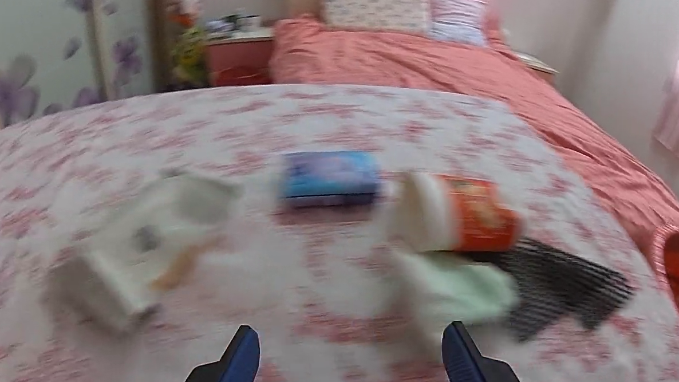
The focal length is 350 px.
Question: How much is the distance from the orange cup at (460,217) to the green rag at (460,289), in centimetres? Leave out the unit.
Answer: 4.8

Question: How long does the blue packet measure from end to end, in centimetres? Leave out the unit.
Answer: 7.4

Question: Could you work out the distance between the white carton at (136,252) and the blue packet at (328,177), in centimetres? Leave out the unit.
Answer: 14.3

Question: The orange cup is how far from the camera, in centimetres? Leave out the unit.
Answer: 20.7

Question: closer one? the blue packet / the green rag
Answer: green rag

